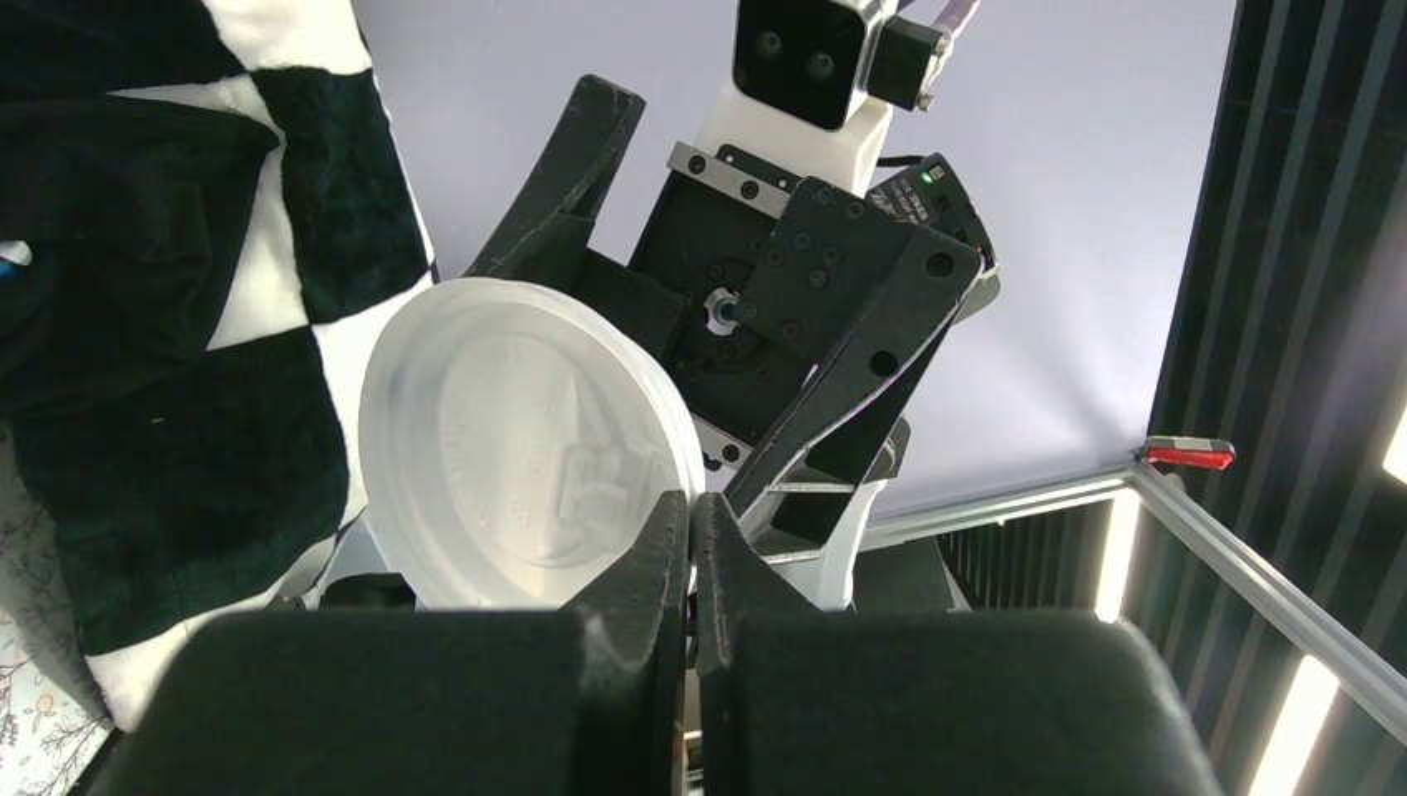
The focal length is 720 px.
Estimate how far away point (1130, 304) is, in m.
0.831
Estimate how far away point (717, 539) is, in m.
0.111
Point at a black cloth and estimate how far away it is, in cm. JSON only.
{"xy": [130, 181], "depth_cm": 31.4}
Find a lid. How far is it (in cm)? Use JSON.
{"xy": [530, 438], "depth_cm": 16.9}
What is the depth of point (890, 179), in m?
0.279
